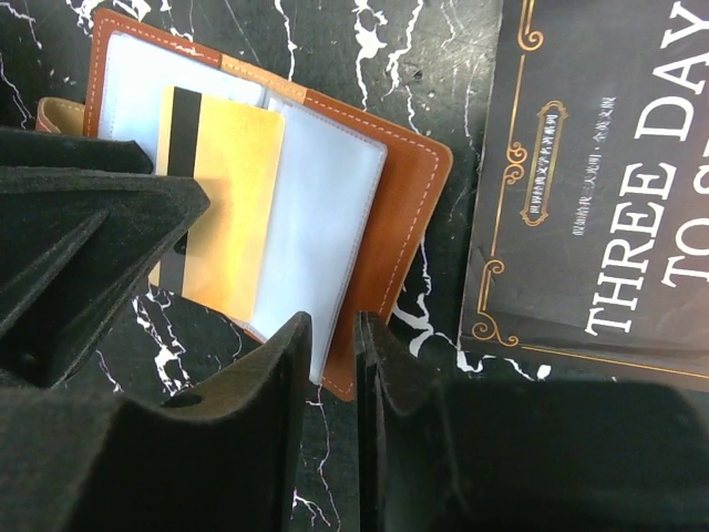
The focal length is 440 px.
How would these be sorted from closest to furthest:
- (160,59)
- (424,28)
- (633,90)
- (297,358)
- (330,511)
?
(297,358) < (633,90) < (424,28) < (160,59) < (330,511)

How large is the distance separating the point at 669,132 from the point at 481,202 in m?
0.057

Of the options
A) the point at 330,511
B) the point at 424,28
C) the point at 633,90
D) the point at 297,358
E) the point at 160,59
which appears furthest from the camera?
the point at 330,511

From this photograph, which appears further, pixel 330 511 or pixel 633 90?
pixel 330 511

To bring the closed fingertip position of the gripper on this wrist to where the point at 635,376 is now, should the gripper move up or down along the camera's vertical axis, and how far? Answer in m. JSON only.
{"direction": "down", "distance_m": 0.022}

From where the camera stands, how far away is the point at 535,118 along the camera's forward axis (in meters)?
0.136

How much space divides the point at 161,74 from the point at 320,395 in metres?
0.152

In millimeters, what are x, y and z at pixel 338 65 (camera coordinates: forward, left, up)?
(158, 6, 74)

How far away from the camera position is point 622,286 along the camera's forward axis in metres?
0.147

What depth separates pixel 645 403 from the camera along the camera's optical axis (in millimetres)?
34

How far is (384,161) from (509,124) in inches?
1.65

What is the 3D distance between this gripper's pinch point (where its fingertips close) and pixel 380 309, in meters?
0.020

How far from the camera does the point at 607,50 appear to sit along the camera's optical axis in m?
0.123

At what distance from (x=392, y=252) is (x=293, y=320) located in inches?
1.60

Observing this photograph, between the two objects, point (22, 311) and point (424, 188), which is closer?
point (22, 311)

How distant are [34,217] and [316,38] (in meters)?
0.108

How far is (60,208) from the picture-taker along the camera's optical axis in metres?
0.119

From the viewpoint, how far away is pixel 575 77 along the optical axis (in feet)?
0.420

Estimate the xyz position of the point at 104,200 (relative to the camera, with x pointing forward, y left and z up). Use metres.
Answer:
(0.128, 0.074, 0.021)

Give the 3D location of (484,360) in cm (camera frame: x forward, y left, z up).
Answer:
(17.7, -5.3, -3.7)

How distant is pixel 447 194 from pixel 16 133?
0.152 metres

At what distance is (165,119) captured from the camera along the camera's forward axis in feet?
0.546

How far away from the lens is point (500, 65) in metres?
0.133

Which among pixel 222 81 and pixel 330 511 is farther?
pixel 330 511

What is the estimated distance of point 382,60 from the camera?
15.3cm

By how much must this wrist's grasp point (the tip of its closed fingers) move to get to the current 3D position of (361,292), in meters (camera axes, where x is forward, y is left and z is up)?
(0.003, -0.010, 0.009)

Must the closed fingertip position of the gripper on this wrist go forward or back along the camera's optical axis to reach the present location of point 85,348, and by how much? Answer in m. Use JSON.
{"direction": "back", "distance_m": 0.021}
